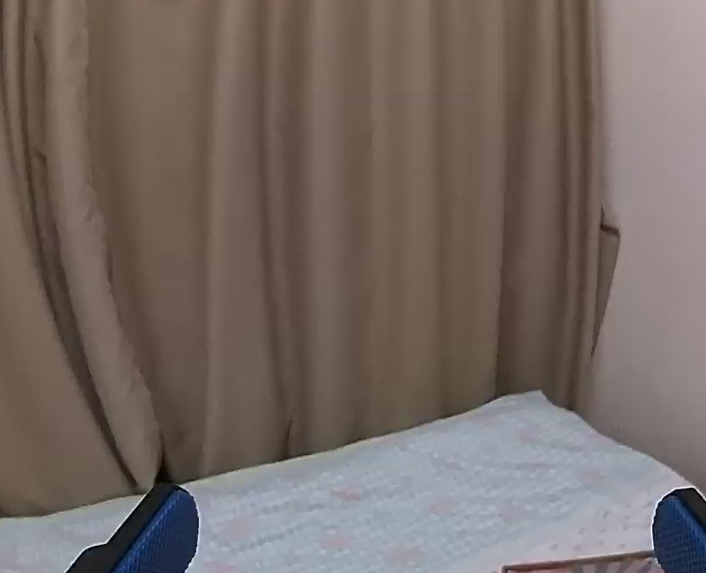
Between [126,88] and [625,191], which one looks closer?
[126,88]

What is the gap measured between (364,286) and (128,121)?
580mm

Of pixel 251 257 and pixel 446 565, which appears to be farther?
pixel 251 257

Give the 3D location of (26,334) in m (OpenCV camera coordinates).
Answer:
(-0.617, 0.073, 0.886)

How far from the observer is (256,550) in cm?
82.2

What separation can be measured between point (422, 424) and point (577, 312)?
0.512 m

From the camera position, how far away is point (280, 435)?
3.764ft

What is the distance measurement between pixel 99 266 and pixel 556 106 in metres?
1.011

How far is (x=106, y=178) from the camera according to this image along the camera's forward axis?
94.3 cm

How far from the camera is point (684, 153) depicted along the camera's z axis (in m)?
1.005

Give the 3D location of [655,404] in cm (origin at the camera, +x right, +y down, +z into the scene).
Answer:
(74.0, 28.1, 116.6)

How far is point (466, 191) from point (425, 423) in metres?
0.522

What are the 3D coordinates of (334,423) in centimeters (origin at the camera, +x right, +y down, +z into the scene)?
(-4.3, 29.7, 116.0)

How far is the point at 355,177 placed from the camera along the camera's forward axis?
1.064 meters

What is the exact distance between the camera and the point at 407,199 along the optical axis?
107.5 centimetres

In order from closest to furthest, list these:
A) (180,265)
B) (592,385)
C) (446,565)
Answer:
(446,565) < (180,265) < (592,385)

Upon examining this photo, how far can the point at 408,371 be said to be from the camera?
1158 mm

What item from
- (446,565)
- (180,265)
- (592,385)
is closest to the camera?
(446,565)

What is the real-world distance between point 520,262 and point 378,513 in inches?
26.76

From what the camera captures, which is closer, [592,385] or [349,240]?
[349,240]

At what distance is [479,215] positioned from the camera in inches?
44.80

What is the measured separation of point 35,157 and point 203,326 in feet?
1.568

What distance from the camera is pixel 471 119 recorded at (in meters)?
1.096
